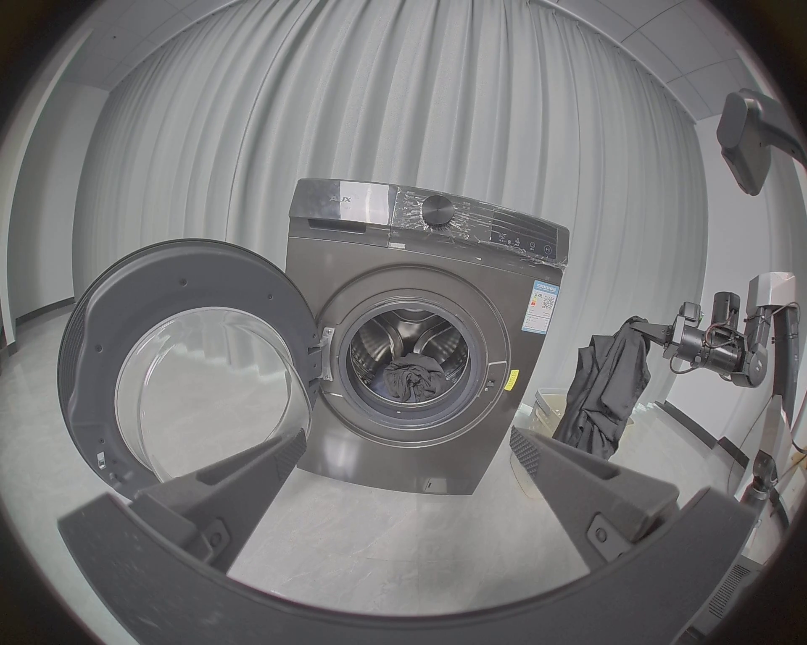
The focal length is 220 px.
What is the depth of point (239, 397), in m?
0.294
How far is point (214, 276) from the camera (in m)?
0.223
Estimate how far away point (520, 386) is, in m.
0.479
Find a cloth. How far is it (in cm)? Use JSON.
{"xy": [416, 377], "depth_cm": 62.6}
